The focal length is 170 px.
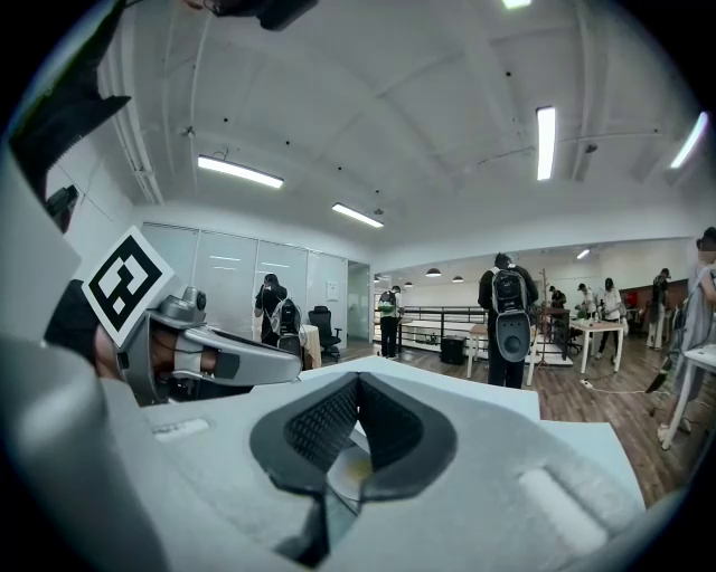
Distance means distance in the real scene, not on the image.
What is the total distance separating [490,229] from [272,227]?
14.421 ft

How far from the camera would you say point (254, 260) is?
111.58 inches

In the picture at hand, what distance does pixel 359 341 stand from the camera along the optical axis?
4.528 metres

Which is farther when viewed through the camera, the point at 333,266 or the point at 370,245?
the point at 370,245

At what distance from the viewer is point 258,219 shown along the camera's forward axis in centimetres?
294.0

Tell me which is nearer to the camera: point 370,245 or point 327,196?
point 327,196

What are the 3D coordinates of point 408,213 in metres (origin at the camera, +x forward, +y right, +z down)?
(4.053, 1.248, -1.889)

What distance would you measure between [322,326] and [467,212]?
12.689ft

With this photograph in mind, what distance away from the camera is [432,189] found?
3091 millimetres

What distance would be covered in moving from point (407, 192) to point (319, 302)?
3.082 meters

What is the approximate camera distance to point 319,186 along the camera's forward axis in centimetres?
310.6

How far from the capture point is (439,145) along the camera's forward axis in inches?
81.67

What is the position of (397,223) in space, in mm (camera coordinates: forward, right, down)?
(4360, 1012, -1717)

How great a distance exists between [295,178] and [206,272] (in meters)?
2.368

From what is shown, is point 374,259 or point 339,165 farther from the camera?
point 374,259

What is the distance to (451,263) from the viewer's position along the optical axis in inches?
137.09

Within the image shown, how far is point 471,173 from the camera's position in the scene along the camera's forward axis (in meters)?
2.485

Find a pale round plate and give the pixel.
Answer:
[349,475]
